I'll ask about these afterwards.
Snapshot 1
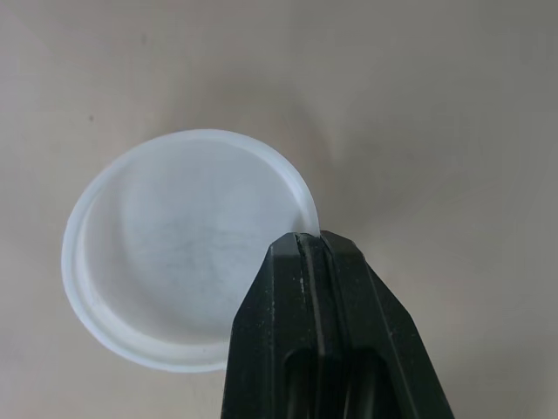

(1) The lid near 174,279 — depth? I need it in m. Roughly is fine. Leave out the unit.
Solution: 0.10
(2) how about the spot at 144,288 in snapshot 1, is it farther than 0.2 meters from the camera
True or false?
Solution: false
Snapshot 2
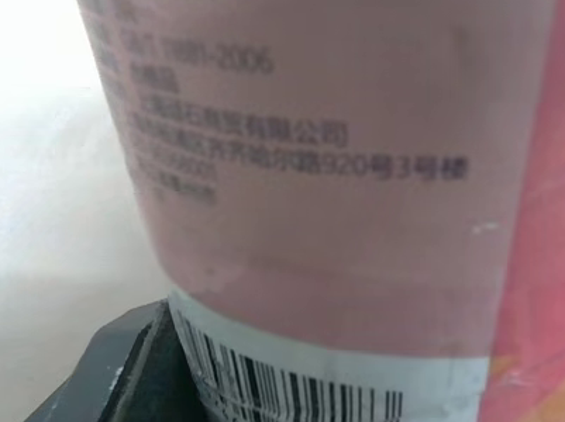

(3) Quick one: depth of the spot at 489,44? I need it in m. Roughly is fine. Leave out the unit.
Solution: 0.04
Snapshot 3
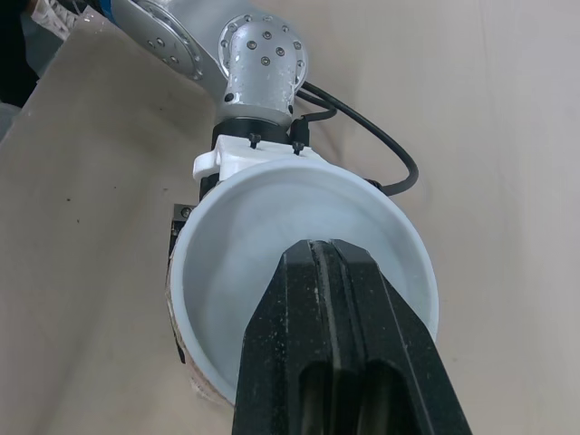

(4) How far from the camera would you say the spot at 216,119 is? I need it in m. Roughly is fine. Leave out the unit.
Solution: 0.22
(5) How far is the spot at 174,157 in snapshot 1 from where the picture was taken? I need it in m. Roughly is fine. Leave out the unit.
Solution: 0.10
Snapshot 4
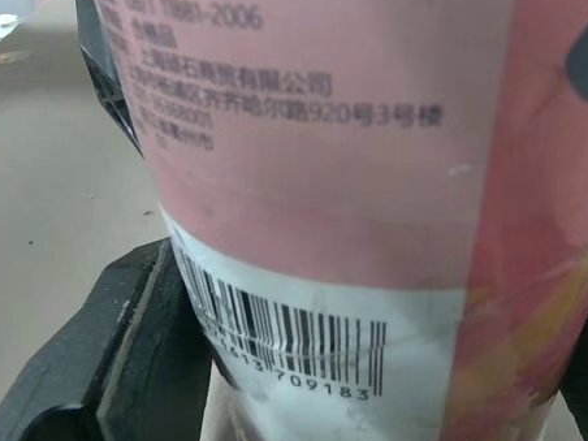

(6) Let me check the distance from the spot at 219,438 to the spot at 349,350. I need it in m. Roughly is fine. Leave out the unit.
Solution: 0.05
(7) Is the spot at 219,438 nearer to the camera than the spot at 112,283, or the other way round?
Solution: spot at 112,283
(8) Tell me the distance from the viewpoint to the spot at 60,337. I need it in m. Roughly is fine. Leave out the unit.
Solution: 0.06
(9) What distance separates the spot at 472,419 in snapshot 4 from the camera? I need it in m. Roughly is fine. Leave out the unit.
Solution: 0.06
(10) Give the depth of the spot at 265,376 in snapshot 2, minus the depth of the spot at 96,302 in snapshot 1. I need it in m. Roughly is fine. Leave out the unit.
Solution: -0.04
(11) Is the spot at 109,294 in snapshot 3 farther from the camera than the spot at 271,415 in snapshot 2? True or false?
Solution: true
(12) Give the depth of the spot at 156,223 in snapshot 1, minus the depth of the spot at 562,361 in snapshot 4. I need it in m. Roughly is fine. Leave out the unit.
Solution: 0.04
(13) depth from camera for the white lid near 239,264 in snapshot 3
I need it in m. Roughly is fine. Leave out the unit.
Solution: 0.10
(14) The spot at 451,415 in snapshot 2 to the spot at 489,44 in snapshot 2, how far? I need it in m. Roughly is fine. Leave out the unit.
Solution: 0.03
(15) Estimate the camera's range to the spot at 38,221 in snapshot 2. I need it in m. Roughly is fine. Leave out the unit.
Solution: 0.16
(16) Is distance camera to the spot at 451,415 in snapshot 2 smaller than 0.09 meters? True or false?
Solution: true
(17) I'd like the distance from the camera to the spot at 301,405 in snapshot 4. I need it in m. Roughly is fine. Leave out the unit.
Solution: 0.06
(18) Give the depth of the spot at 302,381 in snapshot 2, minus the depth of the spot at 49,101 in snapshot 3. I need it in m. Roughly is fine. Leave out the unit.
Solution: -0.19
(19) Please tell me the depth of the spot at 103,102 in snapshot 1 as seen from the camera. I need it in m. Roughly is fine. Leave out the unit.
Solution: 0.11
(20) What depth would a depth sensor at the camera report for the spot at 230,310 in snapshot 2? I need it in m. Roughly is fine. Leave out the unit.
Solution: 0.05
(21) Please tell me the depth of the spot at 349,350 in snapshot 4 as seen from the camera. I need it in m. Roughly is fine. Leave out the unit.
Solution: 0.05
